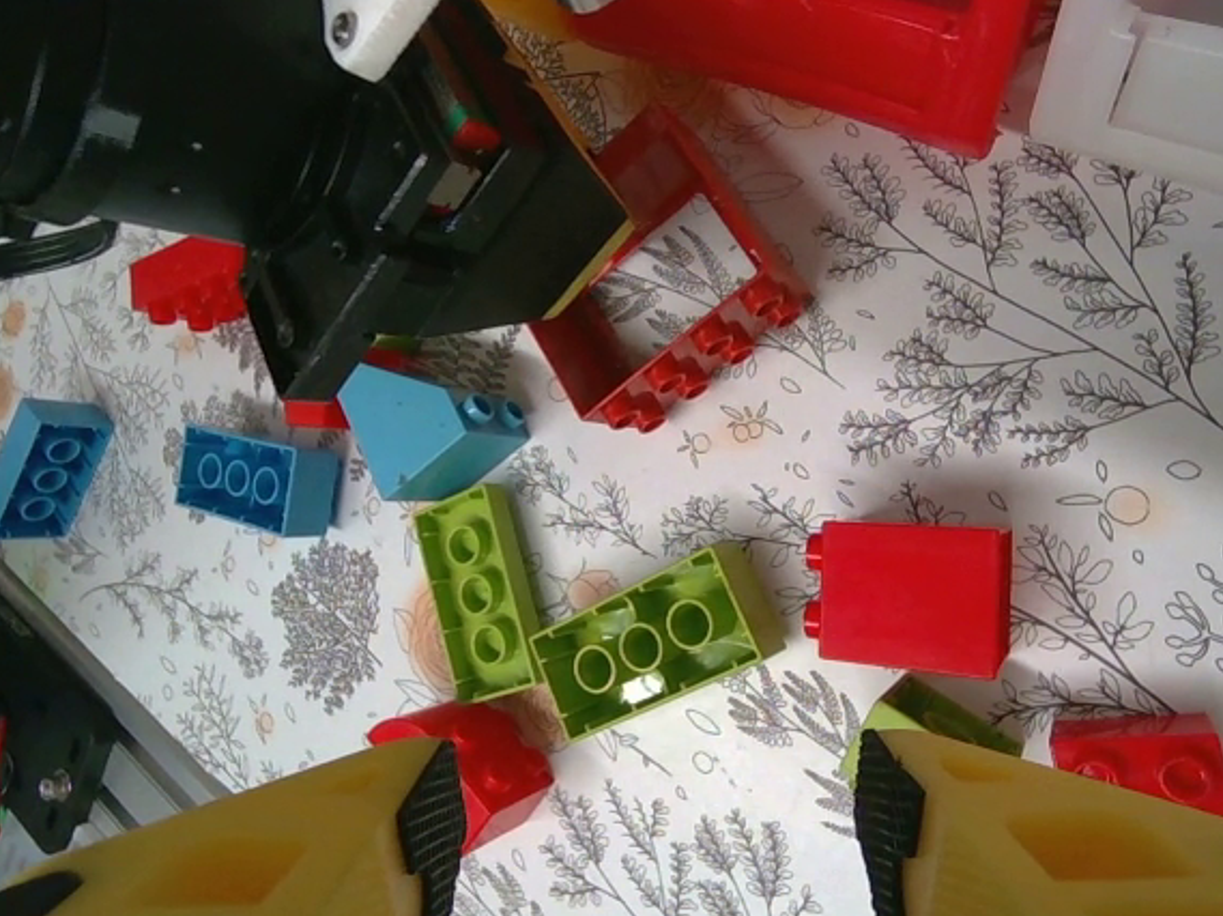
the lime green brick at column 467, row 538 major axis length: 65 millimetres
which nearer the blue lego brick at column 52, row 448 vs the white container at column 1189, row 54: the white container
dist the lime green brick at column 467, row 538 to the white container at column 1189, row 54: 221 millimetres
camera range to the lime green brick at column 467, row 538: 271 millimetres
